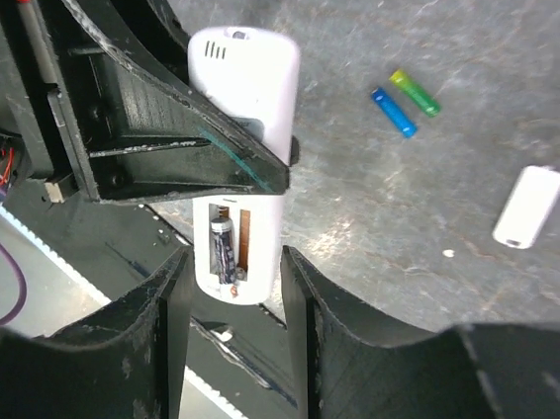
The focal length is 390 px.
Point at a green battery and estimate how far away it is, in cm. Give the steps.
Position in the image: (416, 93)
Endpoints: (394, 72), (437, 113)
Apparent size = √((437 - 394)² + (113 - 72)²) = 59 px
Physical size ≈ 4.3 cm
Depth = focal length · physical size / apparent size = 390 · 4.3 / 59 = 28.4 cm
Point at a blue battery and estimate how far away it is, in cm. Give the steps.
Position in the image: (393, 112)
Endpoints: (374, 90), (413, 135)
Apparent size = √((413 - 374)² + (135 - 90)²) = 60 px
Physical size ≈ 4.4 cm
Depth = focal length · physical size / apparent size = 390 · 4.4 / 60 = 28.6 cm
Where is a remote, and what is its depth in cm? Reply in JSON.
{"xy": [244, 73], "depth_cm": 14.5}
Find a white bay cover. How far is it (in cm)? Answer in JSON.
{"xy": [527, 208], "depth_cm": 28.3}
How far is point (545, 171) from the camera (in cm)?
27.6
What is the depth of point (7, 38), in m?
0.134
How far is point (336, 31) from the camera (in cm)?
28.8
